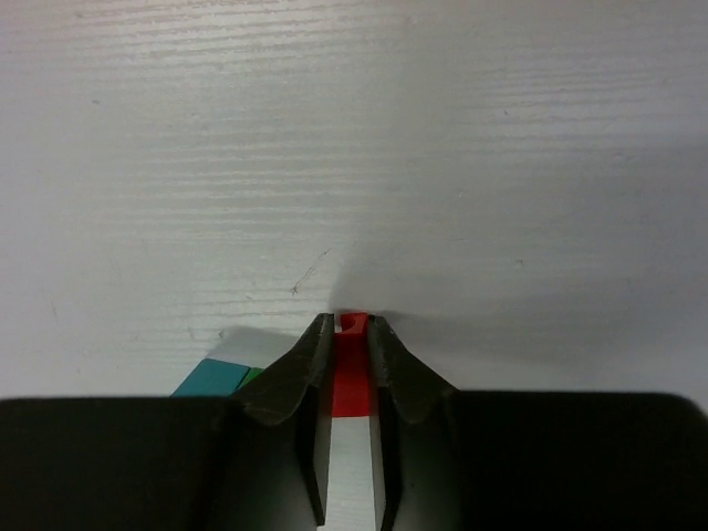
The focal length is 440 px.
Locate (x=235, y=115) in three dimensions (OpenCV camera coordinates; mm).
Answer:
(-36, -46, 136)

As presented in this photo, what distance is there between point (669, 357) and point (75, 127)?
0.210 meters

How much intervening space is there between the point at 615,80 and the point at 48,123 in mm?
177

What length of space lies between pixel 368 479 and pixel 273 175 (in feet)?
0.404

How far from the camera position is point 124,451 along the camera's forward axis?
0.031 metres

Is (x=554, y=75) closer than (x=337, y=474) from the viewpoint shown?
Yes

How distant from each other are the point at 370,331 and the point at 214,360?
0.072 metres

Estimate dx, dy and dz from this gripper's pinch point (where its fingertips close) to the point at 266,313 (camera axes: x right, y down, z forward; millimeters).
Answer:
(-30, -3, 7)

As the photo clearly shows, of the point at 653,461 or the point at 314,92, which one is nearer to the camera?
the point at 653,461

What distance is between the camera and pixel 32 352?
0.590 ft

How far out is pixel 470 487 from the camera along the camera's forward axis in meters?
0.030

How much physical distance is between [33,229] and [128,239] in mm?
39

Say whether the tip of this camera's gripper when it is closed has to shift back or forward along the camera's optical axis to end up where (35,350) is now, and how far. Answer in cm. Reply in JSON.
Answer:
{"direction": "forward", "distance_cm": 3.0}

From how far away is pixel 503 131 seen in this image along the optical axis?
125 millimetres

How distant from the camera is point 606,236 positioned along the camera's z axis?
0.427ft

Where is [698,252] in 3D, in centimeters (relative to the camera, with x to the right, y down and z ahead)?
(10.3, -0.3, 12.8)

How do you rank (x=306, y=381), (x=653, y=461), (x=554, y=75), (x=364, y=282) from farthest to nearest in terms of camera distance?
(x=364, y=282)
(x=554, y=75)
(x=306, y=381)
(x=653, y=461)

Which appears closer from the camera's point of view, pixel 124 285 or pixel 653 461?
pixel 653 461

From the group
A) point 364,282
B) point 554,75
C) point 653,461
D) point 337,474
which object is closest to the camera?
point 653,461

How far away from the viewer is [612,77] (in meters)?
0.117

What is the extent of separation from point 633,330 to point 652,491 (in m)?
0.129

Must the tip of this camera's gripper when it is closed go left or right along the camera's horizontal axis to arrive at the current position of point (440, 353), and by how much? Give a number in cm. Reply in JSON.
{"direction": "right", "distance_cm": 3.1}

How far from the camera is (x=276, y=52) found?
5.05 inches

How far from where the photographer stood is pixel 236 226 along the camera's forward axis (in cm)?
14.8

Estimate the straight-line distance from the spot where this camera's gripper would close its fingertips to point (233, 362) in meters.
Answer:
0.050

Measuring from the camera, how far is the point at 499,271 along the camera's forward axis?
0.455 ft

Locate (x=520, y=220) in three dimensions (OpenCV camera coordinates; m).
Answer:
(0.052, -0.013, 0.133)
